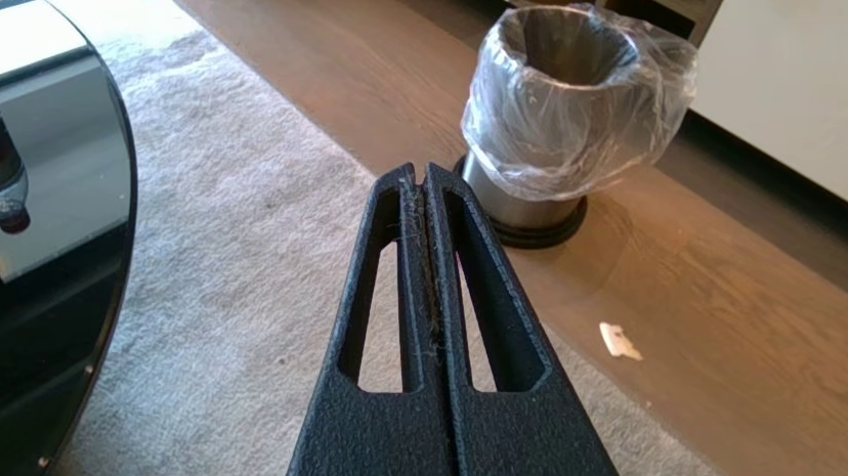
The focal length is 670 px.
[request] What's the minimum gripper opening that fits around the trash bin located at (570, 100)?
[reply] 265 millimeters
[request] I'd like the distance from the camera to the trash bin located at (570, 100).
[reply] 842 millimeters
